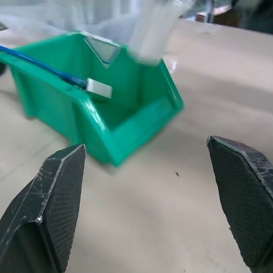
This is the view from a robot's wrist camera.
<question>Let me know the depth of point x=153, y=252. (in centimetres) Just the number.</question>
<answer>15.8</answer>
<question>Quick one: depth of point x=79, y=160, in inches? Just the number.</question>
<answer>3.5</answer>
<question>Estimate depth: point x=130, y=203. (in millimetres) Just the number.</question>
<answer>188</answer>
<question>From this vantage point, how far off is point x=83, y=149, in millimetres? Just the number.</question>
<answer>97</answer>
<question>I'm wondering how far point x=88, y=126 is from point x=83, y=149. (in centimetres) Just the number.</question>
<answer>11.1</answer>
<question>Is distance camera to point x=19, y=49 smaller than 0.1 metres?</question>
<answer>No</answer>
